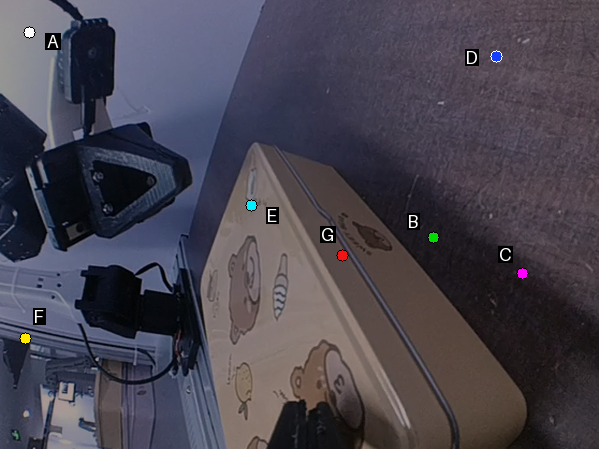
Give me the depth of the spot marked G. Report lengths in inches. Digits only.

4.8

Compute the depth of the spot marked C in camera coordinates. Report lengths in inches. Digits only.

4.0

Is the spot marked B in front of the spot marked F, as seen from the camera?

yes

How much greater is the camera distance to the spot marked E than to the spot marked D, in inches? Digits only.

2.6

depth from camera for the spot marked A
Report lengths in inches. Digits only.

17.5

